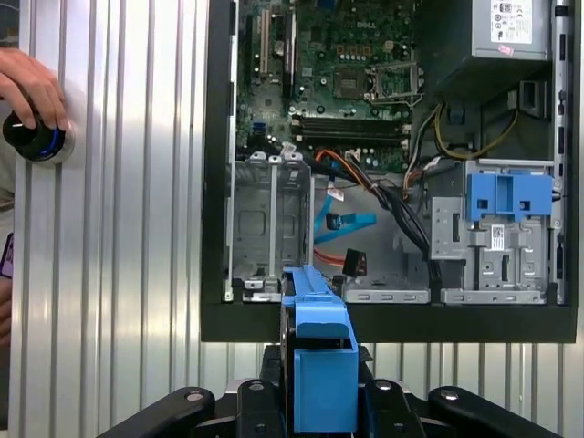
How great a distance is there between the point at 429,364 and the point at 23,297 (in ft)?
1.86

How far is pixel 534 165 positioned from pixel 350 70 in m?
0.26

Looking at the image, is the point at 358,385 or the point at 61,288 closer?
the point at 358,385

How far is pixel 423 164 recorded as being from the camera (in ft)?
1.66

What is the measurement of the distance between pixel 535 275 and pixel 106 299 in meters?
0.51

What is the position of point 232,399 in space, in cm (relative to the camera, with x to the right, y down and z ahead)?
(-1.8, 5.5, 11.2)

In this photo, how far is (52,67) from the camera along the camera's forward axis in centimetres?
49.4

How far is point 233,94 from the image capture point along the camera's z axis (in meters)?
0.34

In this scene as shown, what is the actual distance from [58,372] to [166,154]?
1.079 feet

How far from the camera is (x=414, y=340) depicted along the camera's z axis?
0.34m

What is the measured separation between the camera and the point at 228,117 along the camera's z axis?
33.3 centimetres

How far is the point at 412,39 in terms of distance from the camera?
1.645 feet

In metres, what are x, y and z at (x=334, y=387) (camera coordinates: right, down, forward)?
(0.014, 0.053, 0.116)

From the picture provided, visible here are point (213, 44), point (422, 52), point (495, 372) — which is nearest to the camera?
point (213, 44)

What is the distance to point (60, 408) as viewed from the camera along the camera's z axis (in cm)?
48.2

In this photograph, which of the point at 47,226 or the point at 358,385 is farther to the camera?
the point at 47,226

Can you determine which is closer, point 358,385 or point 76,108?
point 358,385

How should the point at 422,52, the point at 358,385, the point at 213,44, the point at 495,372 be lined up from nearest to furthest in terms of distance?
the point at 358,385 < the point at 213,44 < the point at 422,52 < the point at 495,372

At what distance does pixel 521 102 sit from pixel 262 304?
0.33 meters

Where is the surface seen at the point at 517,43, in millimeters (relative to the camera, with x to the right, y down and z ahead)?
(229, -181, 360)

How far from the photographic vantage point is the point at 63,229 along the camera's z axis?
48.9cm

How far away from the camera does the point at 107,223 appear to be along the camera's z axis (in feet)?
1.62

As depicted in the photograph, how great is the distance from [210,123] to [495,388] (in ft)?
1.72
